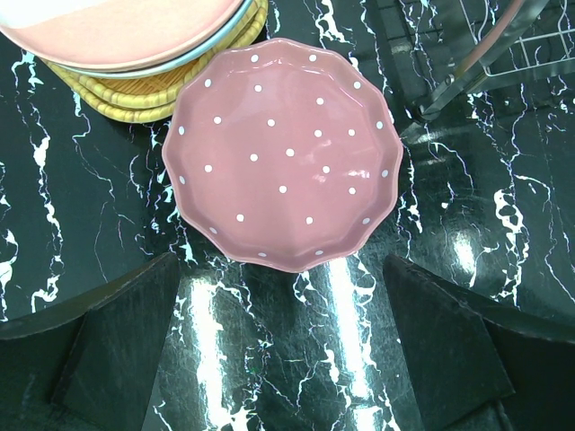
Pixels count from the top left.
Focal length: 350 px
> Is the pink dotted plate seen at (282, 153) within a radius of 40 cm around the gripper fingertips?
yes
